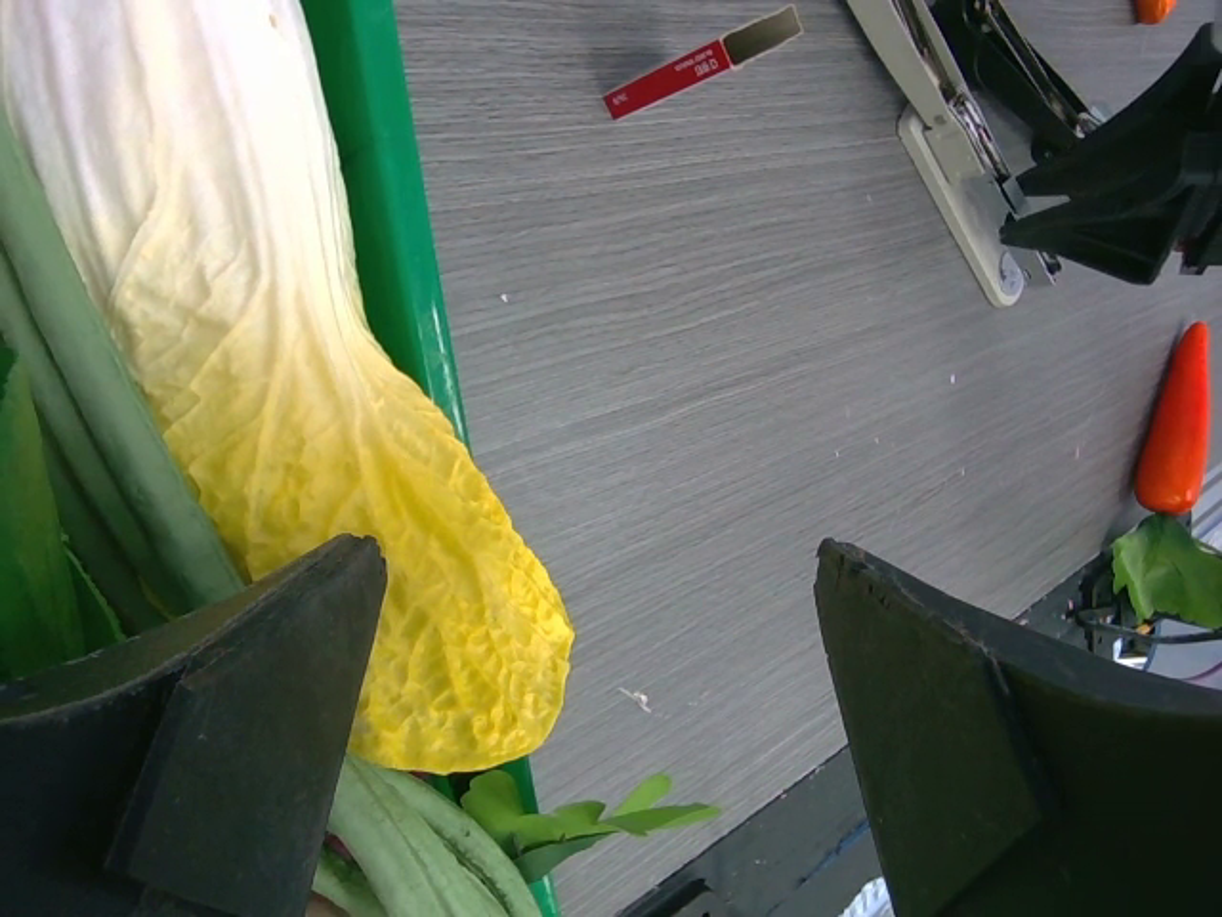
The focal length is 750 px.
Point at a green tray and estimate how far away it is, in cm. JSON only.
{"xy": [354, 33], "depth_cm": 18.6}
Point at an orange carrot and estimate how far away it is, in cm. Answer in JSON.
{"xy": [1177, 440], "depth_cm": 61.4}
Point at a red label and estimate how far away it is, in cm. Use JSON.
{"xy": [707, 62], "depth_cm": 25.0}
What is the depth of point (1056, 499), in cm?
55.6
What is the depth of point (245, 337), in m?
0.157
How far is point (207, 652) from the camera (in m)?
0.087
